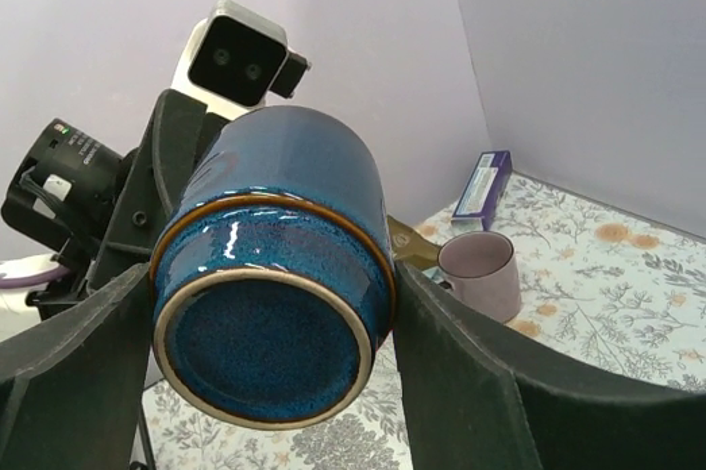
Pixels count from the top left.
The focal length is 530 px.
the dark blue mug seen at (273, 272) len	9.3 centimeters
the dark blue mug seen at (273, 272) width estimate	5.7 centimeters
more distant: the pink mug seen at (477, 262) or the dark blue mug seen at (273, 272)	The pink mug
